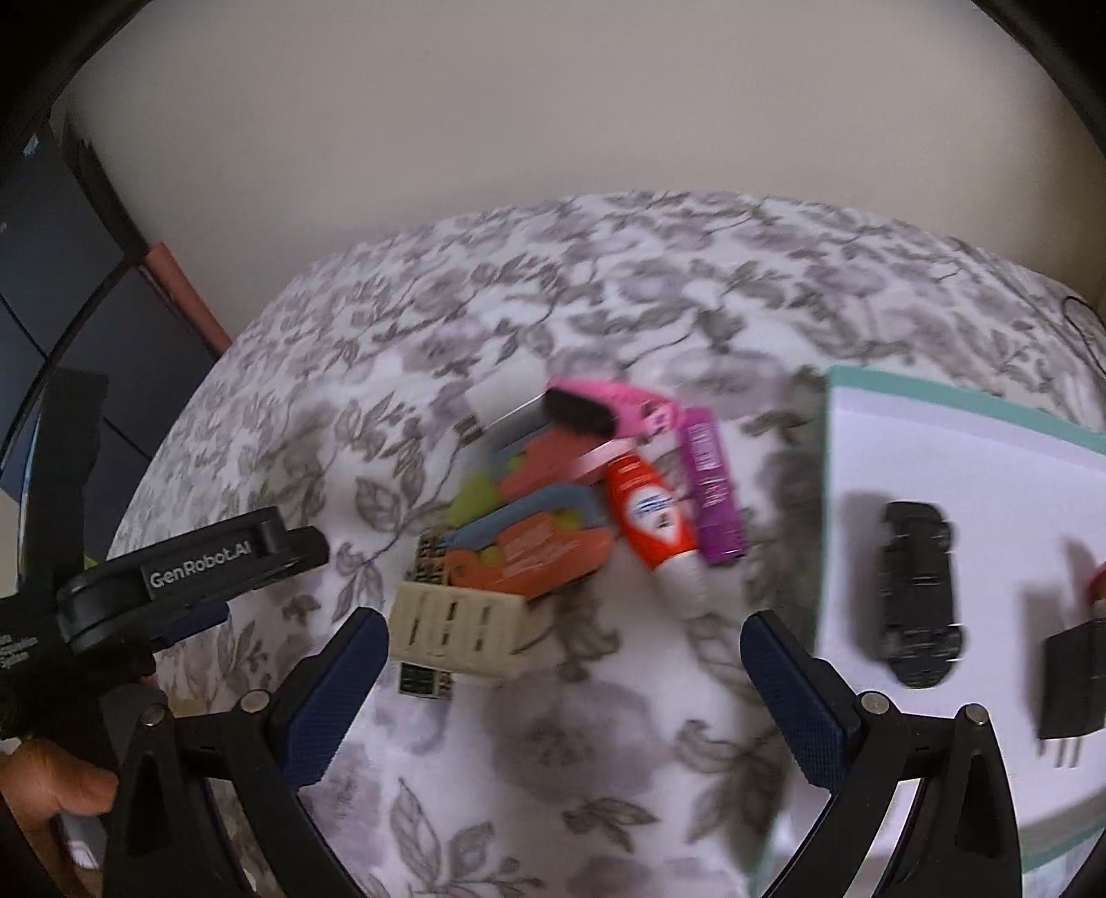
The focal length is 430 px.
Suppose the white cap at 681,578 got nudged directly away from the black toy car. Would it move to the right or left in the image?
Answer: left
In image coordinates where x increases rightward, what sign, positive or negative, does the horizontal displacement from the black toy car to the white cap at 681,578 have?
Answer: negative
